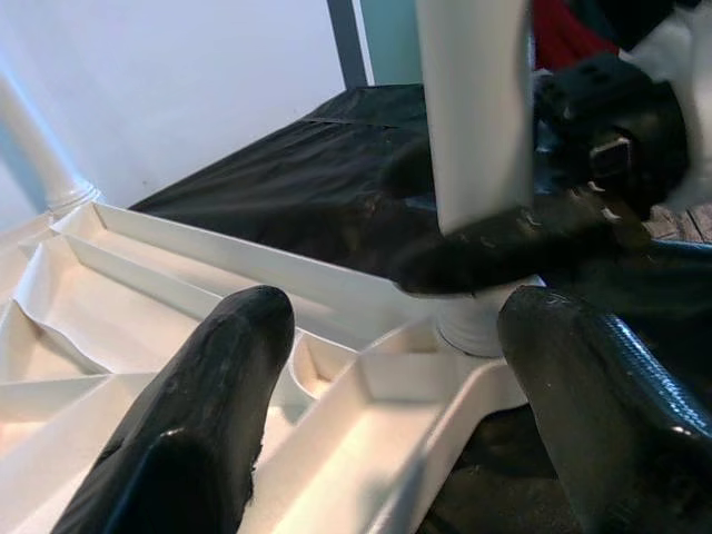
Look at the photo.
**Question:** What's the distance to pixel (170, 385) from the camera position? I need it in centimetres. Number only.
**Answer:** 6.3

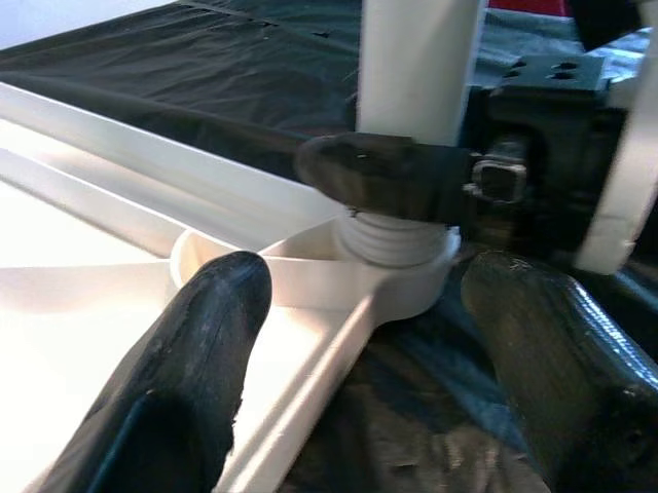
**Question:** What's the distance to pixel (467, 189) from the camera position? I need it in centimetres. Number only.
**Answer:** 13.6

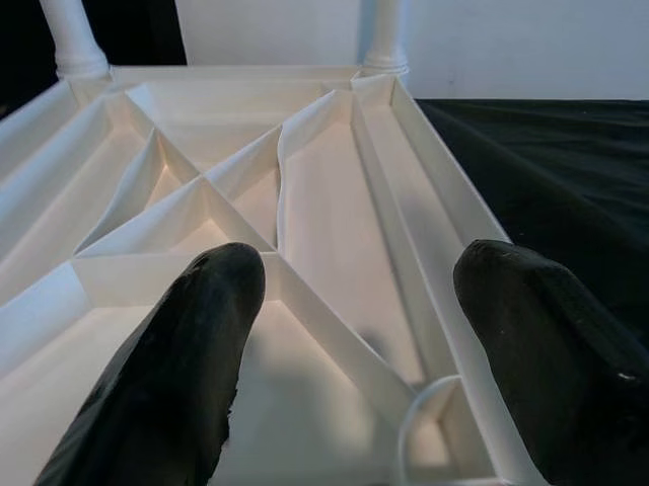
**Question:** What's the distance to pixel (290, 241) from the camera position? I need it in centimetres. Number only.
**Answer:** 22.6

